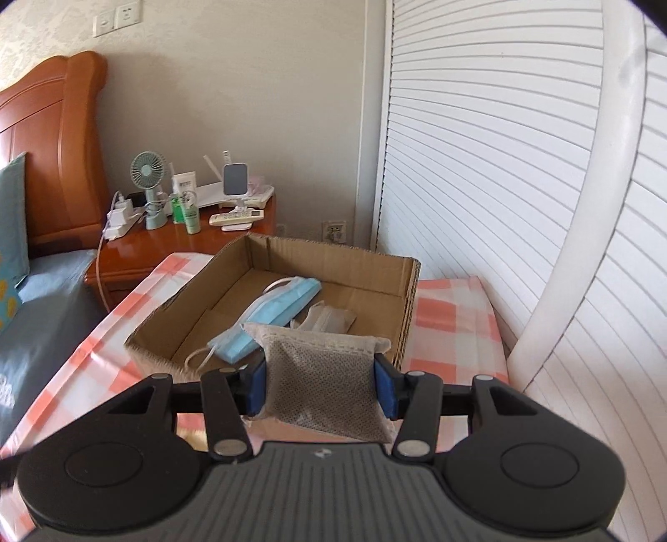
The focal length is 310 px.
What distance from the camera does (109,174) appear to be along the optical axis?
2.724ft

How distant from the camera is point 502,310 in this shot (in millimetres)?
414

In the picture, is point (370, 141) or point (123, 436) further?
point (370, 141)

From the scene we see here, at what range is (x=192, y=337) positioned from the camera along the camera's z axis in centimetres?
35.2

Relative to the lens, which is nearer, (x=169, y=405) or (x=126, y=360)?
(x=169, y=405)

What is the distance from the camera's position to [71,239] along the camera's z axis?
70.6 centimetres

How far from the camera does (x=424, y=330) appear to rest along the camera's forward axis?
0.382m

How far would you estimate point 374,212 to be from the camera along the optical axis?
3.378 ft

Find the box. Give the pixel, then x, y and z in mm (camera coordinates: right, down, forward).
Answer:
(411, 292), at (102, 8, 349)

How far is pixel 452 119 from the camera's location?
1.589 ft

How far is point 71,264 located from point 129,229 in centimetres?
20.6

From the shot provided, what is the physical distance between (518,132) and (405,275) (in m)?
0.262

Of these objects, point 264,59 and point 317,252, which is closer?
point 317,252

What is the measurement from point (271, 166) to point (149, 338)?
77.5 cm

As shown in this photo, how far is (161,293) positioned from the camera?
1.471 ft

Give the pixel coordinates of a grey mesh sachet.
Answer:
(323, 383)

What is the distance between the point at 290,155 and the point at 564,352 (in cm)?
90.0

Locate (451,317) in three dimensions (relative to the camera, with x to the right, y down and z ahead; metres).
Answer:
(0.176, 0.043, 0.399)

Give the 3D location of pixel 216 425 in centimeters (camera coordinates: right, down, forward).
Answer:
(-2.4, 3.2, 6.3)
